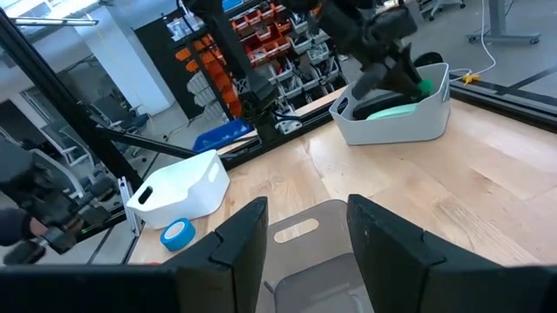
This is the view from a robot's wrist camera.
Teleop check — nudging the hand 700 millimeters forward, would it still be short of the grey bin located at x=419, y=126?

no

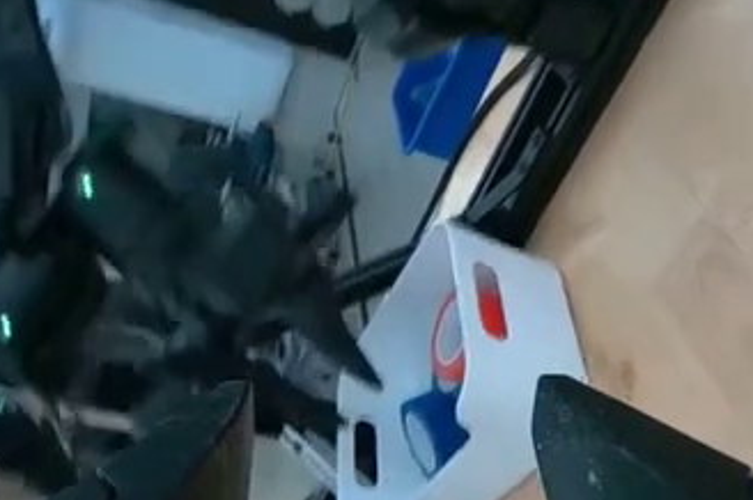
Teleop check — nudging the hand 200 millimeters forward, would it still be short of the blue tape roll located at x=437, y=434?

yes

